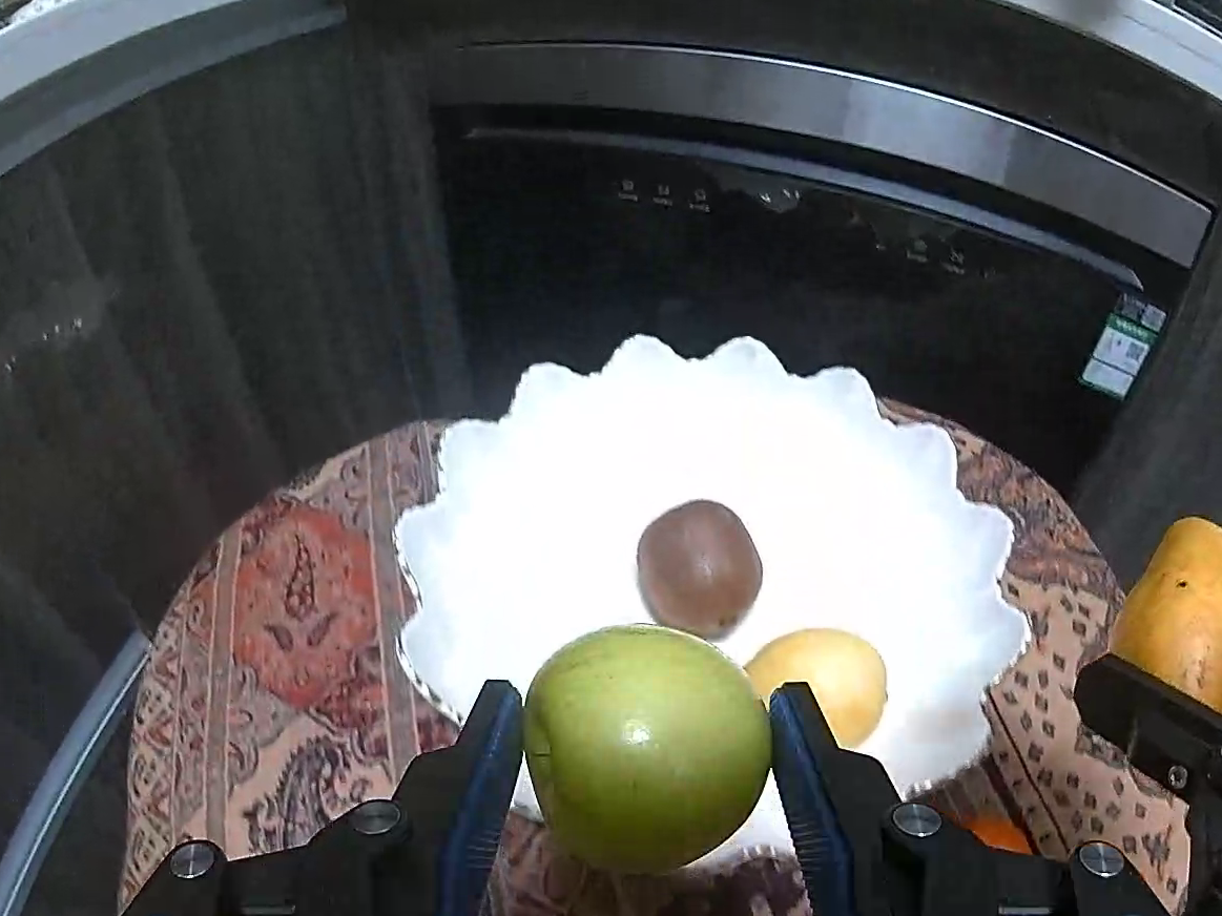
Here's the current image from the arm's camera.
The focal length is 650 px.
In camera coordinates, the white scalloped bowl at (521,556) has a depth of 12.5 inches.
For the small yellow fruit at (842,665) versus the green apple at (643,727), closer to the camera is the green apple.
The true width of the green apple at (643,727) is 1.7 inches.
